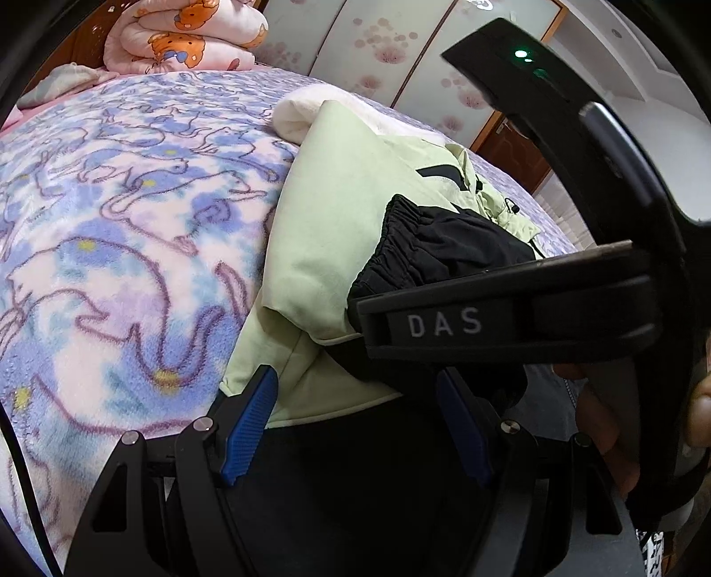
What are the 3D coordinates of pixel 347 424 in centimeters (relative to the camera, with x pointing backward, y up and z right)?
(-10.7, -5.2, -0.3)

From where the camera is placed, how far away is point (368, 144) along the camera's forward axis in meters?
0.216

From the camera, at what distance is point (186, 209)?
152 millimetres

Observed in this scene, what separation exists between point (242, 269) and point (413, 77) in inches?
85.32

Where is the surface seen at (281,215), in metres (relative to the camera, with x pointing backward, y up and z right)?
(-0.144, 0.048, -0.040)

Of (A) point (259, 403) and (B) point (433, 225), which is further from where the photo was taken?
(B) point (433, 225)

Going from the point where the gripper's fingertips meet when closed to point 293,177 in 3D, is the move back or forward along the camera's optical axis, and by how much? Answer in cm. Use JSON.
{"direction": "forward", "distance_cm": 2.9}

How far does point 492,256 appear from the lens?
0.592 feet

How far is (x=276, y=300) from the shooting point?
12.0 centimetres

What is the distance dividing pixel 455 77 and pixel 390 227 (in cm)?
214.7

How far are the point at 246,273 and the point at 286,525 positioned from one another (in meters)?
0.126

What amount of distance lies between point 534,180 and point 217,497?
11.042 feet

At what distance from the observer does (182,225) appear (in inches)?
5.60

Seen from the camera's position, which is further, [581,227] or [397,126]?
[581,227]

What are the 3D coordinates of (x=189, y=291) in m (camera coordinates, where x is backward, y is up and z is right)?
(-0.119, 0.005, -0.082)

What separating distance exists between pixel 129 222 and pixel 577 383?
41.0 centimetres

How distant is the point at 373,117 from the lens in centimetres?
33.8

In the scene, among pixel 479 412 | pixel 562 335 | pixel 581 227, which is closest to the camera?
pixel 562 335

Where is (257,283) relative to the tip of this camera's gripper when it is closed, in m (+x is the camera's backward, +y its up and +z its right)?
(-0.014, 0.045, -0.053)

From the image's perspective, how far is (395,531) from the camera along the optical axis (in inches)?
3.15

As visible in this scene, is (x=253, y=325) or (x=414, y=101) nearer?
(x=253, y=325)

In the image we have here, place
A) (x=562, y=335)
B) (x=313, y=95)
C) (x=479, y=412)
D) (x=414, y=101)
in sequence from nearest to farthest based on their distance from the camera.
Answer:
(x=562, y=335)
(x=479, y=412)
(x=313, y=95)
(x=414, y=101)

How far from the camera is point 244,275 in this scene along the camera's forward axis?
14.3cm

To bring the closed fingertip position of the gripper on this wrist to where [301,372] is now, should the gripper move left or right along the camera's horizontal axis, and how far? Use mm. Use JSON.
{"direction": "left", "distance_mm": 23}

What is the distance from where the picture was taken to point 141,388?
8.0 cm

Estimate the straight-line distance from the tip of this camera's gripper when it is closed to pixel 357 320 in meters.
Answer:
0.026

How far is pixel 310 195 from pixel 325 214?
15 millimetres
